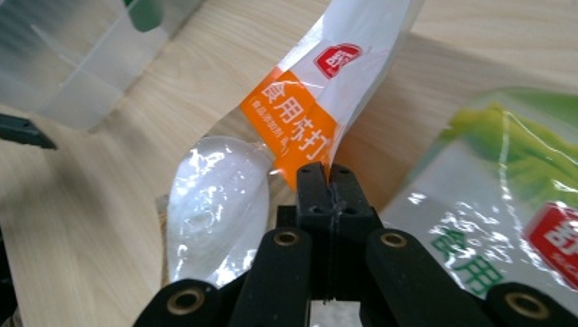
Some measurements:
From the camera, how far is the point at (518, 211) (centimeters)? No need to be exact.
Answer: 10 cm
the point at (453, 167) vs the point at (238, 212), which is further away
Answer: The point at (238, 212)
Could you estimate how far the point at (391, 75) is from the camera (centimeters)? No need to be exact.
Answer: 20 cm
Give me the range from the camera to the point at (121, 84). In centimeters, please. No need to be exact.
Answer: 32 cm
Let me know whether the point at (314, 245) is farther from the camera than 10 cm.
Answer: No
